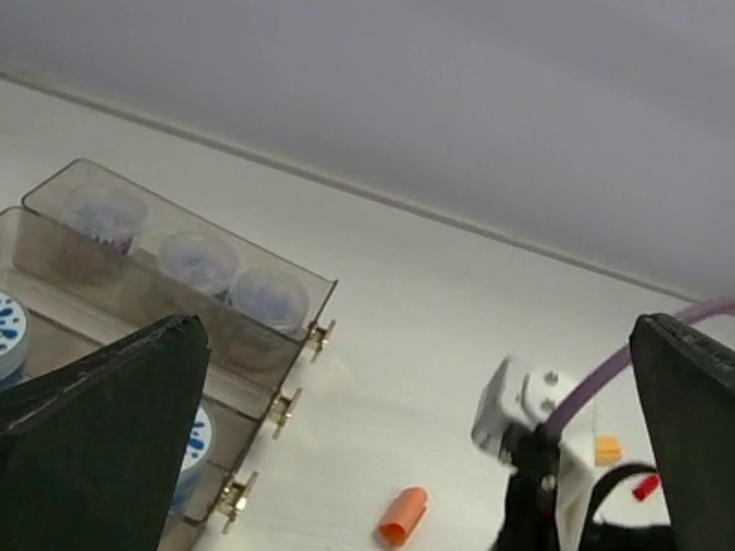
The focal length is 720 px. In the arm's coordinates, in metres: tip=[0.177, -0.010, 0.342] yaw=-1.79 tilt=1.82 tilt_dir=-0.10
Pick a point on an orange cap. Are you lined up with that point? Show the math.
Orange cap: at (400, 518)
Going straight down, the gripper lands: below the image
Error right in the image ≈ 0.119 m
Error up in the image ≈ 0.186 m
Image right, in the arm's axes = (cos(yaw), sin(yaw)) = (cos(-1.79), sin(-1.79)) = (-0.217, -0.976)
Image up, in the arm's axes = (-sin(yaw), cos(yaw)) = (0.976, -0.217)
Move = error right · image right + error up · image up = 0.119 · (-0.217, -0.976) + 0.186 · (0.976, -0.217) = (0.156, -0.157) m
Goal = tip + move = (0.177, -0.010) + (0.156, -0.157) = (0.333, -0.167) m
Distance to move = √(0.156² + (-0.157)²) = 0.221 m
Lined up (within 0.02 m)? 0.221 ≥ 0.02, so no
